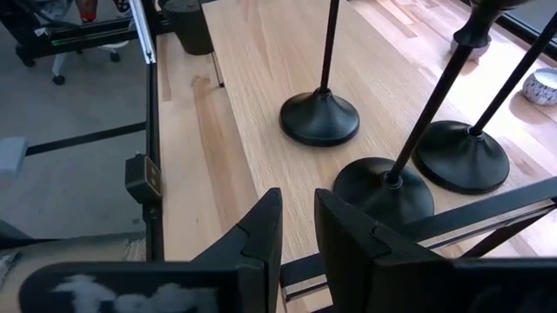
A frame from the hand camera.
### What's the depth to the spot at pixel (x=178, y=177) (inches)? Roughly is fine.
16 in.

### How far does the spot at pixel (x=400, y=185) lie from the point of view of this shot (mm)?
192 mm.

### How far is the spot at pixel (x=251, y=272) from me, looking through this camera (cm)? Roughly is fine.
4 cm.

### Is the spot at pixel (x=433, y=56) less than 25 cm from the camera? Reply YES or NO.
NO.

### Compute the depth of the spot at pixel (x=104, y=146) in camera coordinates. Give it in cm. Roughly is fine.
155 cm.

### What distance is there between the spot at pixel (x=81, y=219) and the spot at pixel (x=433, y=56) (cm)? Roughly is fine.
150 cm.

